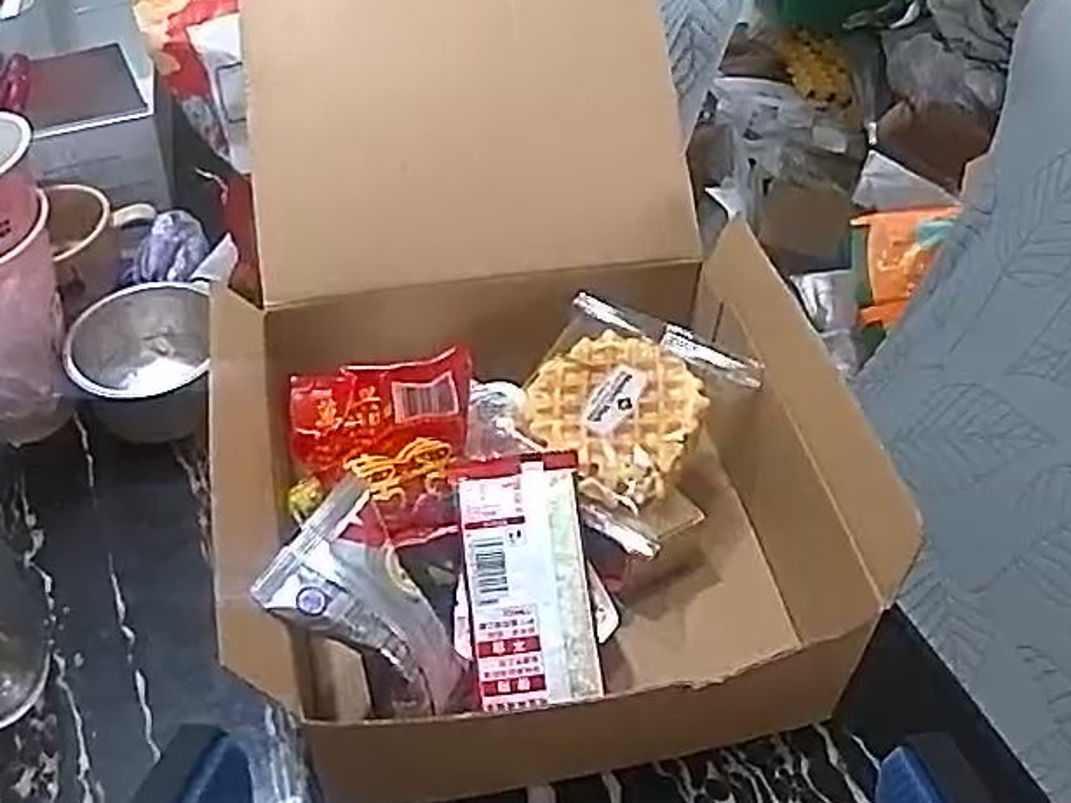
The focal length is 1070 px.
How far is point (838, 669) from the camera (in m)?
0.43
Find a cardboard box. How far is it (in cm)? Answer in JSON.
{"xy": [446, 23], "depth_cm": 52.8}
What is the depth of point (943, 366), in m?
0.78
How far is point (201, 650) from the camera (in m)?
0.48
